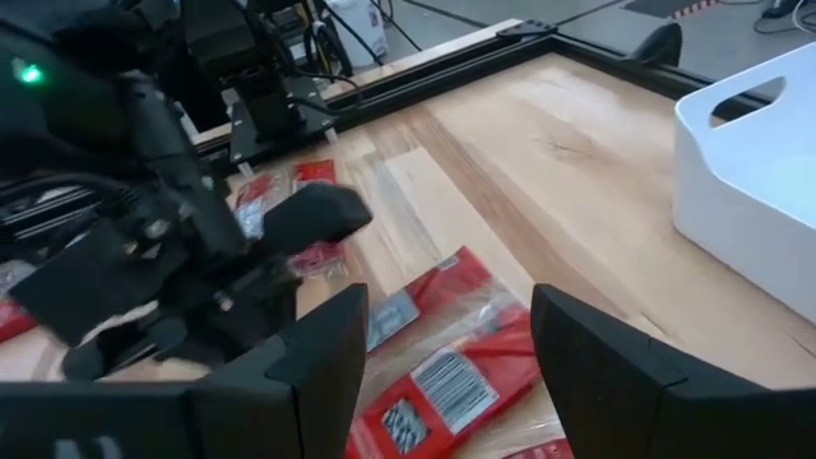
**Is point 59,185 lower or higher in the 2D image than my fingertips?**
In the 2D image, point 59,185 appears higher than the fingertips.

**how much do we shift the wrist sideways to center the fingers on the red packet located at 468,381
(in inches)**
Approximately 0.7 in to the right.

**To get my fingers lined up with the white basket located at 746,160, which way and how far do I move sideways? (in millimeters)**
Looks like 215 mm to the right.

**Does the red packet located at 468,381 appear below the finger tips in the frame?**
Yes.

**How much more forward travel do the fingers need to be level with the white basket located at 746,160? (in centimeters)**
18.1 cm forward.

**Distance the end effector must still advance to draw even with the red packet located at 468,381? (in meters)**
About 0.084 m, forward only.

